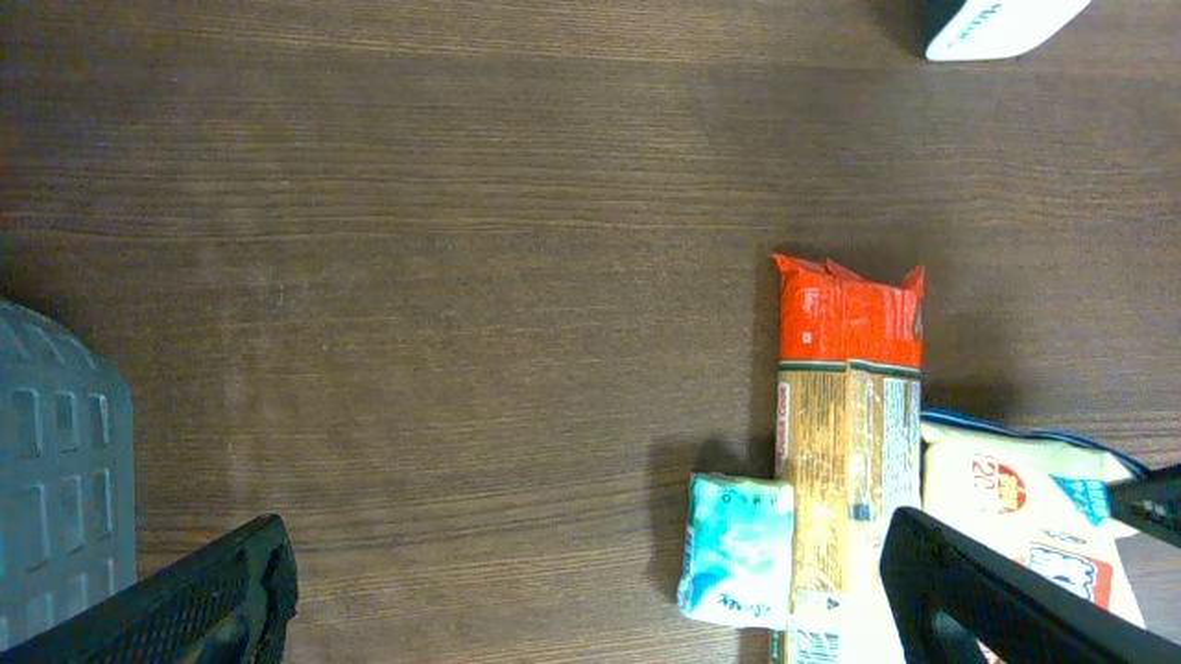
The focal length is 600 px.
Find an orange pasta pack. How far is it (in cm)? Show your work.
Position in the image: (851, 320)
Endpoints: (775, 459), (919, 460)
Apparent size = sqrt((919 - 775)**2 + (460 - 459)**2) = 144 px
Real size ~ 7.8 cm
Depth = focal length * real size / apparent size = 600 * 7.8 / 144 = 32.5 cm
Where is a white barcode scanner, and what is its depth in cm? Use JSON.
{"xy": [978, 28], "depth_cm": 37.0}
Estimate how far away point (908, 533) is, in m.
0.09
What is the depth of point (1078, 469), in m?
0.33
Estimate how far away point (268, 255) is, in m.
0.32
